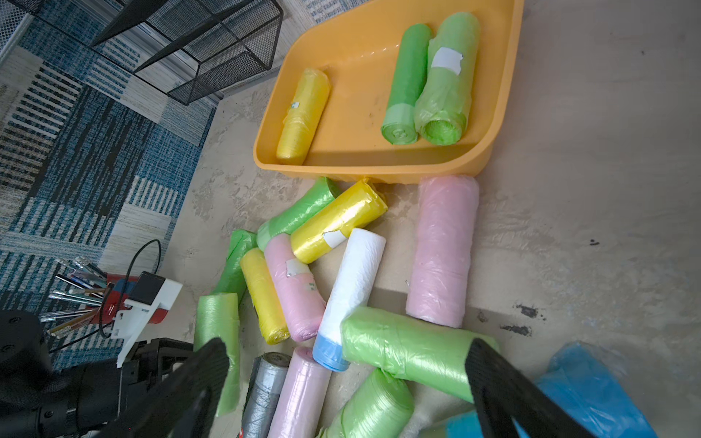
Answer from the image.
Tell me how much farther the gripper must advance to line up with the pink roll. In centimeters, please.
13.3
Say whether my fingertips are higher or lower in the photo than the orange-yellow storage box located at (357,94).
lower
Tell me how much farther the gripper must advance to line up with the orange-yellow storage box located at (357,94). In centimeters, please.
38.8
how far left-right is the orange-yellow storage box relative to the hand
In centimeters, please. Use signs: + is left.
-1.5
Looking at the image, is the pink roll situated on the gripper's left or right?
right
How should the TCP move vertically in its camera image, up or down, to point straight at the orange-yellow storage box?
up
